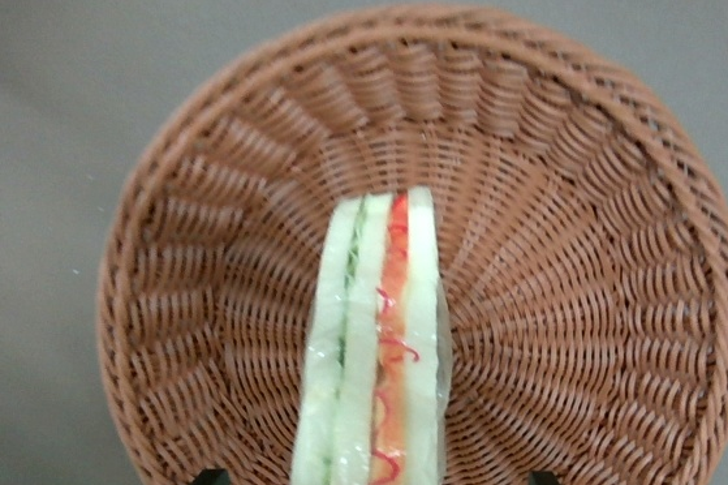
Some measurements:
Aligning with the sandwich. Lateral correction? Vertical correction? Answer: Left 0.6 centimetres, up 2.3 centimetres.
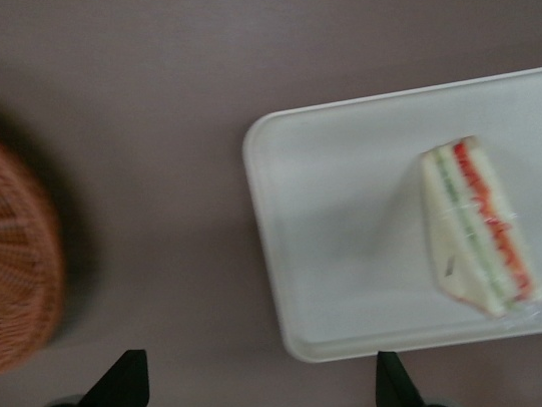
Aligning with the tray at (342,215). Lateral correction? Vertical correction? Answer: Right 5.8 centimetres, up 3.3 centimetres.
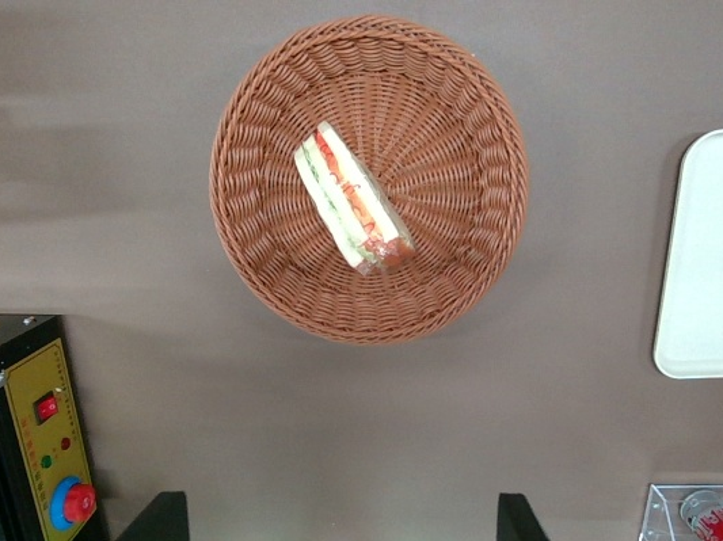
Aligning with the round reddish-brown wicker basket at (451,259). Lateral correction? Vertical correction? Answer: Right 8.1 centimetres, up 6.3 centimetres.
